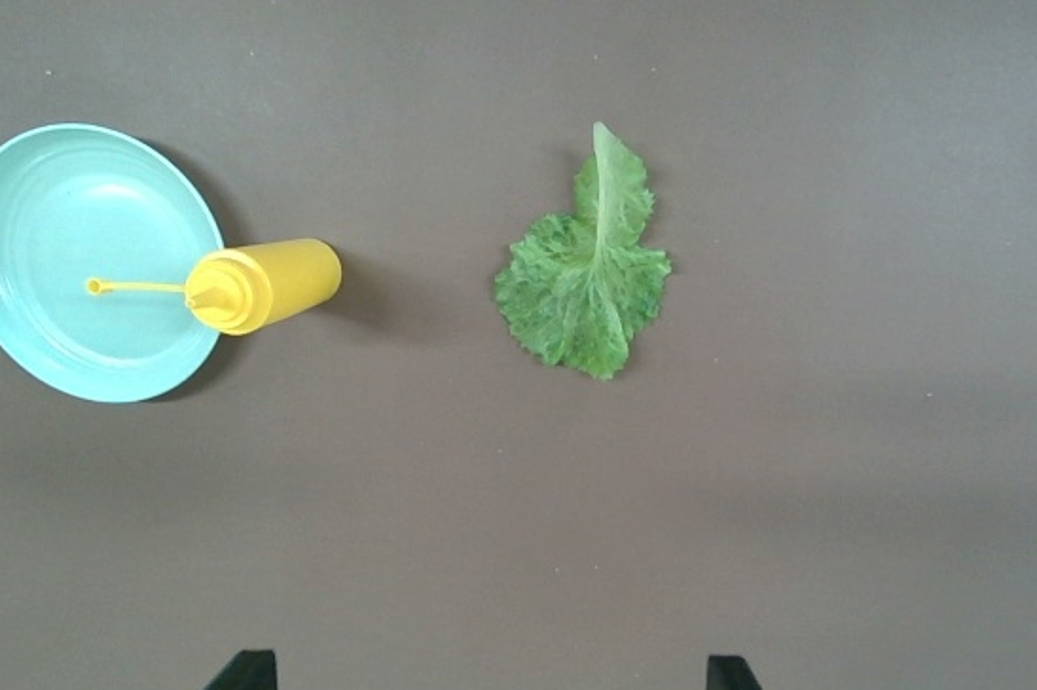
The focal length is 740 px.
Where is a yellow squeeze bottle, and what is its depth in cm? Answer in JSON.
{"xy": [266, 287], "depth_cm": 41.3}
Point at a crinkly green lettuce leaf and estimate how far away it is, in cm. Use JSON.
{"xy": [588, 283], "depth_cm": 52.2}
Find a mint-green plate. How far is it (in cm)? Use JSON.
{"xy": [67, 264], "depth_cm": 54.5}
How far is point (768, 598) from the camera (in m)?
0.596
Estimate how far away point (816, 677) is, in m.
0.613
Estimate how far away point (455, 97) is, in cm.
50.7
